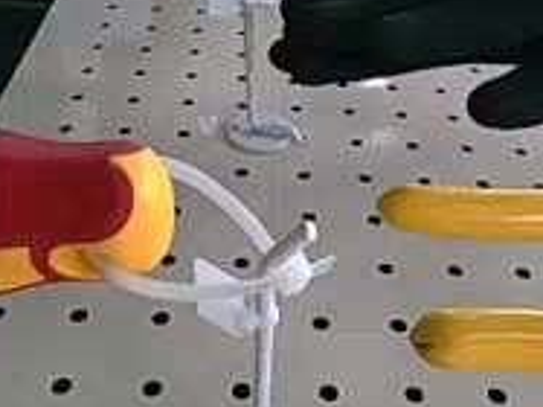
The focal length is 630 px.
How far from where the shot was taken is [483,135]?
34.0 cm

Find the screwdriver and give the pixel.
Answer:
(45, 202)

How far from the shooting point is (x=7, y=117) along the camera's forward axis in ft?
1.022

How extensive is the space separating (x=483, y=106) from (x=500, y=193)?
0.084 metres

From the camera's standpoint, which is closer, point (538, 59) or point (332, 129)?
point (538, 59)

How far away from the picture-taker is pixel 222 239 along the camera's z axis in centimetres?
26.1

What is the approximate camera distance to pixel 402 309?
0.241 m

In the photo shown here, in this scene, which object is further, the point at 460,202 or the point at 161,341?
the point at 161,341

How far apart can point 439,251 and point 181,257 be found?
0.354 feet

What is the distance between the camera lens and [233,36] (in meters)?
0.402

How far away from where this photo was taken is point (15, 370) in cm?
20.6

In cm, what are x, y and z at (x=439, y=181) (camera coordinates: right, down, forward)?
(8.1, -1.0, 30.5)

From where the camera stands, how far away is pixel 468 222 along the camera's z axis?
0.151m

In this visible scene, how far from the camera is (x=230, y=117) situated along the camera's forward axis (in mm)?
330

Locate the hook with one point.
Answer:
(262, 353)

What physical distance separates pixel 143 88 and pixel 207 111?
0.041 meters

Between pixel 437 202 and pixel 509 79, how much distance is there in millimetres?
107

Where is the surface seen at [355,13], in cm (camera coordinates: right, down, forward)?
(3.2, -7.4, 24.5)

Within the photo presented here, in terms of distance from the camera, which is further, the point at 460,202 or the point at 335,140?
the point at 335,140
